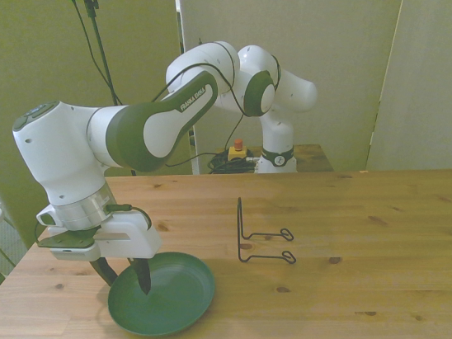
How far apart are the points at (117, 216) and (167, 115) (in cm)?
17.4
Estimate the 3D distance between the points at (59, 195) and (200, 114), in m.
0.255
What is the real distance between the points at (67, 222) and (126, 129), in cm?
17.4
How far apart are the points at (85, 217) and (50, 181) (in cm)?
6.9
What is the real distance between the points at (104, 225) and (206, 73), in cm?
31.5
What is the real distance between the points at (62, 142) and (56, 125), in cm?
2.2
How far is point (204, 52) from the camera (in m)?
0.636
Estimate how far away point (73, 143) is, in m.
0.443
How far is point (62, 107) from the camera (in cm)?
43.6
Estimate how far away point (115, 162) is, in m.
0.478
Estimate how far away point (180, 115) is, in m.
0.502
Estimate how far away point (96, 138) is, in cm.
47.1
